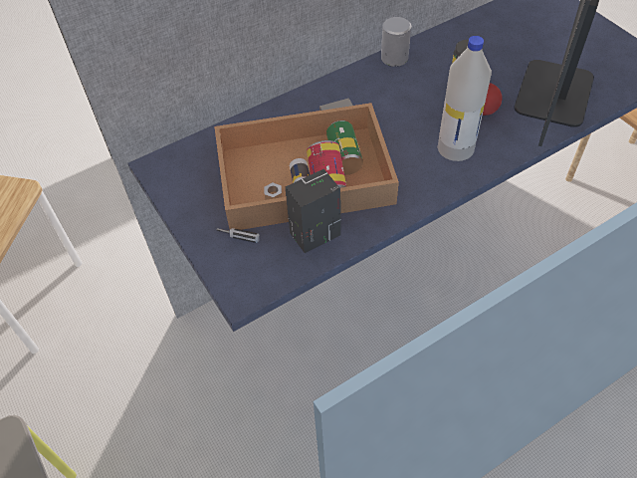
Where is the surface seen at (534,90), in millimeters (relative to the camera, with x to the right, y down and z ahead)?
(555, -382, 1715)

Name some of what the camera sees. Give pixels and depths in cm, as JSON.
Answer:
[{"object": "can", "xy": [346, 145], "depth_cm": 153.6}]

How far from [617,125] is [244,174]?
81.52 inches

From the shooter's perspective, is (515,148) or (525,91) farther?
(525,91)

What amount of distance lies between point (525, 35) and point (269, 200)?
0.940 metres

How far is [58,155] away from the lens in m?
2.962

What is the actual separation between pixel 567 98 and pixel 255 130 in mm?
794

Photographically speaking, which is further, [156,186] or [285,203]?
[156,186]

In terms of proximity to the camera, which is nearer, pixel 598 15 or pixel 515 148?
pixel 515 148

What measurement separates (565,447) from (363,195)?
1210 mm

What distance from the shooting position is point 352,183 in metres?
1.554

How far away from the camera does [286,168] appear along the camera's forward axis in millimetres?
1589

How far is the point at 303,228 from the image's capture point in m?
1.372

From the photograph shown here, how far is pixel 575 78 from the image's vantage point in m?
1.738

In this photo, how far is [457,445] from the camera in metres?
1.541

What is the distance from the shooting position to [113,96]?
5.367 ft

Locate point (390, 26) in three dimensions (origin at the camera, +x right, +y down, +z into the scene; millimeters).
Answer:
(187, -550, 1730)

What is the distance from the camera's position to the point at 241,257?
4.732 ft
